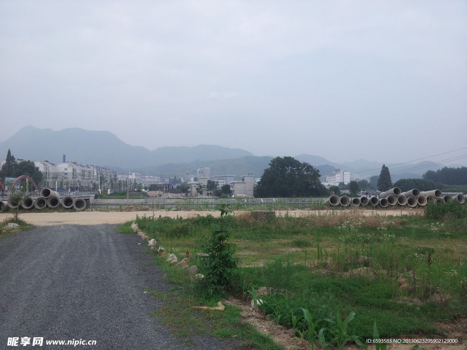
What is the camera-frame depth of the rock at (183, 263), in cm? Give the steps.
Opposite edges: (179, 266), (188, 259)
Real size across the line of sight ≈ 27.4 cm
Size in pixels = √((188 - 179)² + (266 - 259)²) = 11 px
Focal length ≈ 310 px
Distance = focal length × real size / size in pixels = 310 × 27.4 / 11 = 772.2 cm
